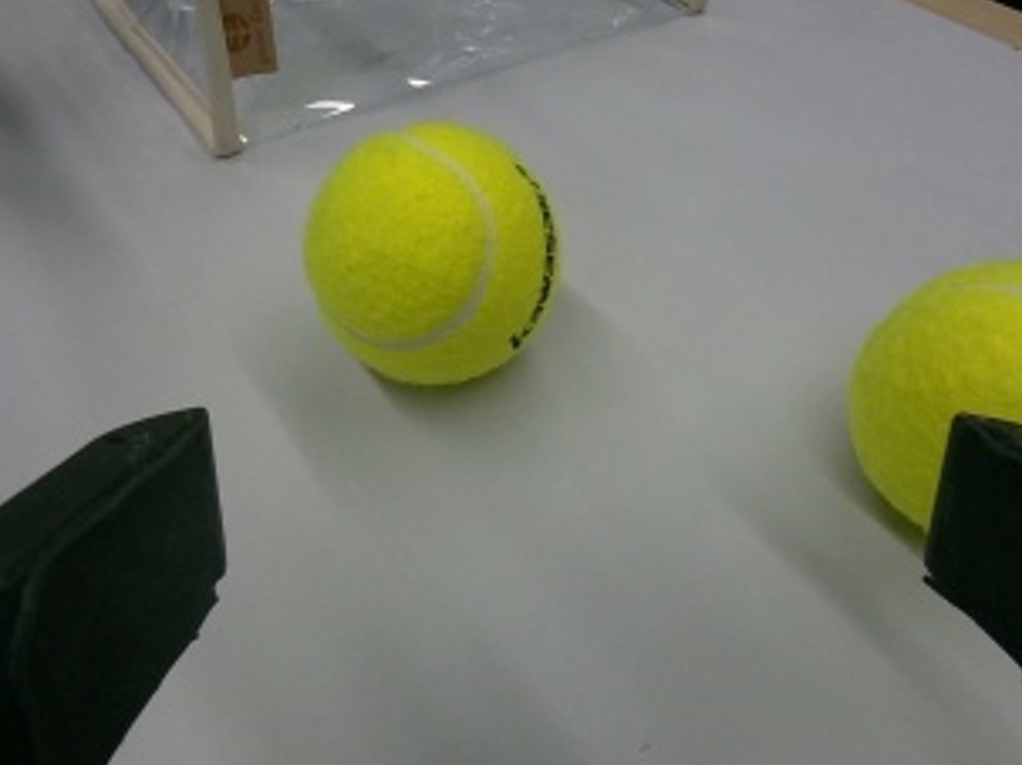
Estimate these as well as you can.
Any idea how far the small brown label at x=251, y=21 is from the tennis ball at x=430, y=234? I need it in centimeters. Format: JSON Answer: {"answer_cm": 14.6}
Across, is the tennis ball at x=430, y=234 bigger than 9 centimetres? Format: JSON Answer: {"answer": false}
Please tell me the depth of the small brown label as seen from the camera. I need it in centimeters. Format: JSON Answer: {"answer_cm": 24.9}
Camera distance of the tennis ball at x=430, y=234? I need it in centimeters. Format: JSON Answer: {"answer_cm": 16.0}
